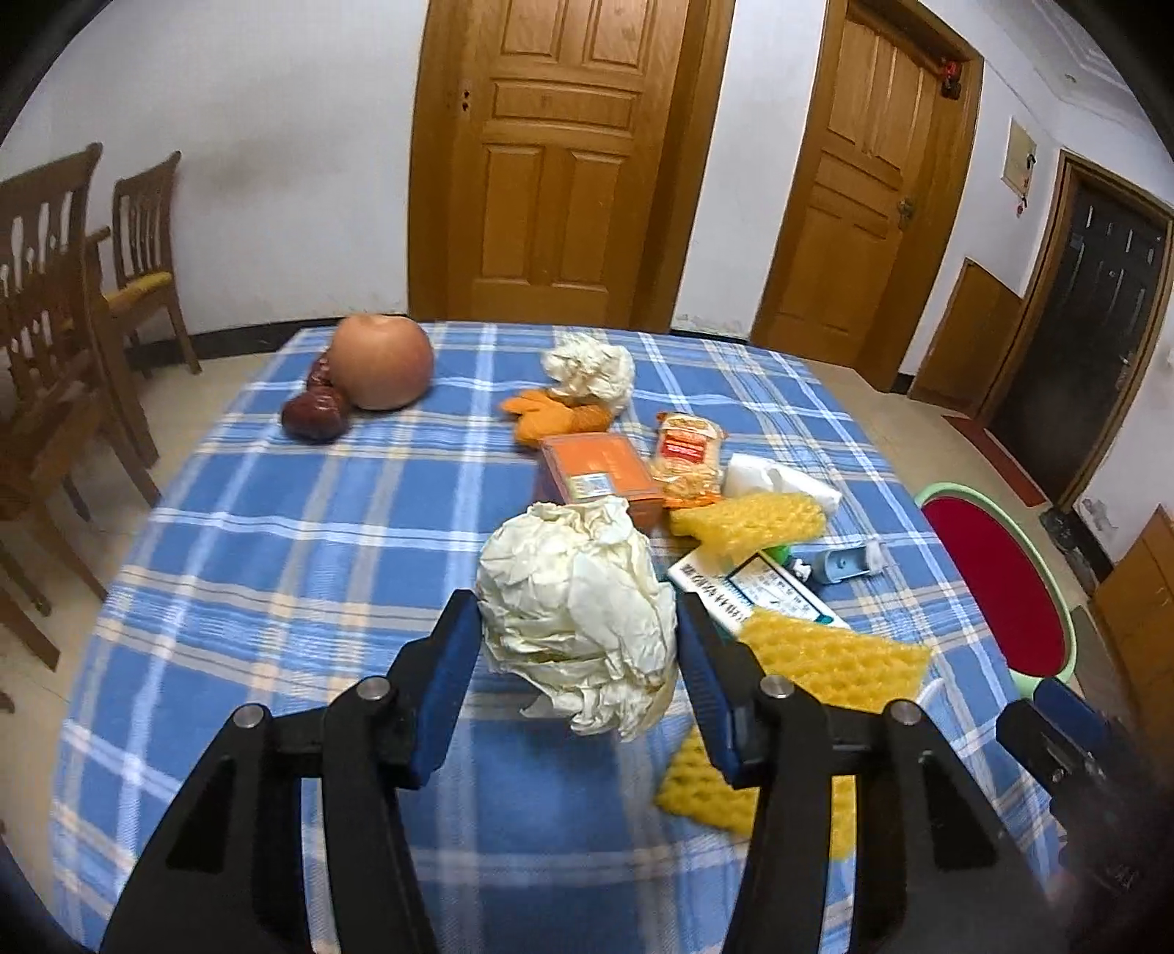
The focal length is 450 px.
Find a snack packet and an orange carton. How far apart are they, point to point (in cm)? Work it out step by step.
Snack packet: at (687, 455), depth ≈ 24.8 cm
Orange carton: at (580, 468), depth ≈ 18.8 cm
Gap in the image plane ≈ 6.0 cm
Depth gap = 24.8 - 18.8 = 6.0 cm
Straight-line distance = sqrt(gap in the image plane^2 + depth gap^2) = sqrt(6.0^2 + 6.0^2) = 8.5 cm
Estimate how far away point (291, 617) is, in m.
0.166
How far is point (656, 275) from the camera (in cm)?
152.6
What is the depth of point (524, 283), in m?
1.658
